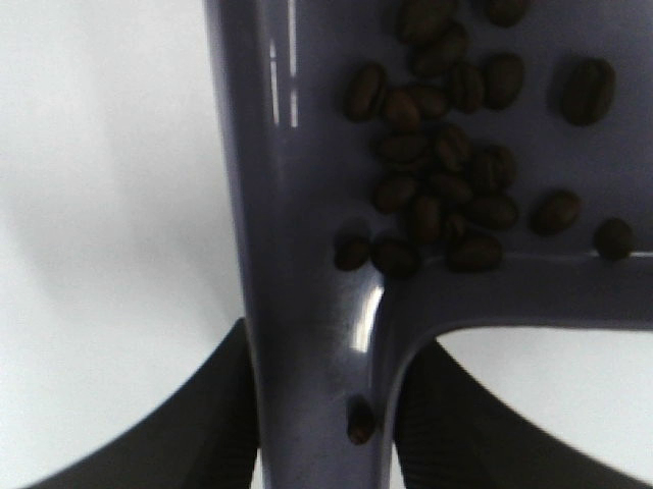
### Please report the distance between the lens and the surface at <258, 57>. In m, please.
0.10 m

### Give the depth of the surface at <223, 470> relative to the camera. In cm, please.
8 cm

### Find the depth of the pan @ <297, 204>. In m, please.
0.11 m

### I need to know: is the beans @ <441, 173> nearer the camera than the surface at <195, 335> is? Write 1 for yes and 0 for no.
1

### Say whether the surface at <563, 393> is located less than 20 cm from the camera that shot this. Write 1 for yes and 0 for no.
1

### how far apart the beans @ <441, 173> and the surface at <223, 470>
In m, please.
0.07 m

